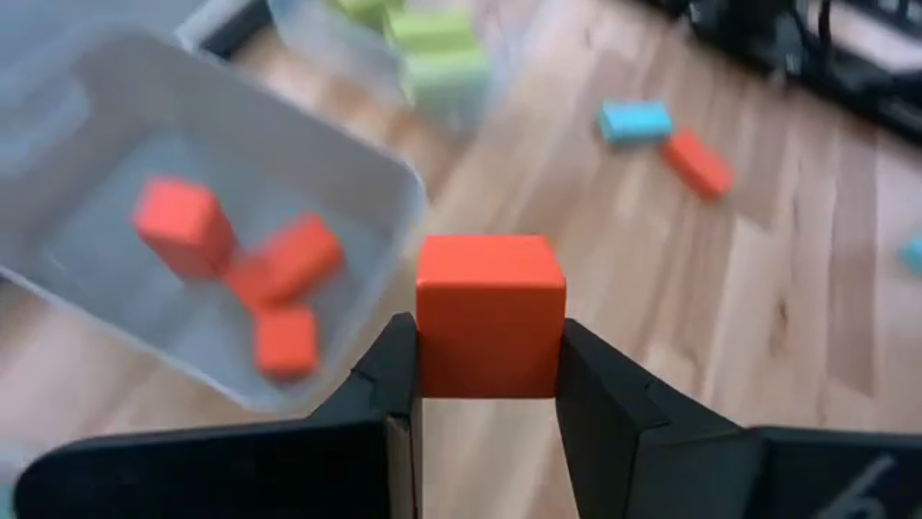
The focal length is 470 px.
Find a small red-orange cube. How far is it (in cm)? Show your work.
Pixel: (180, 221)
Opposite edges: (146, 186), (225, 265)
Span in pixels = sqrt((225 - 146)^2 + (265 - 186)^2) = 112 px
Physical span ≈ 5.5 cm
Distance = focal length * physical span / span in pixels = 470 * 5.5 / 112 = 23.1 cm
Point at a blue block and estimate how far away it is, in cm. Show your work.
Pixel: (636, 121)
Opposite edges: (598, 122), (670, 122)
Span in pixels = 670 - 598 = 72 px
Physical span ≈ 6.2 cm
Distance = focal length * physical span / span in pixels = 470 * 6.2 / 72 = 40.5 cm
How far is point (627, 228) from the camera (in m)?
0.357
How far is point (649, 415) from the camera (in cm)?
6.5
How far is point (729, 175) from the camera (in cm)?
38.3
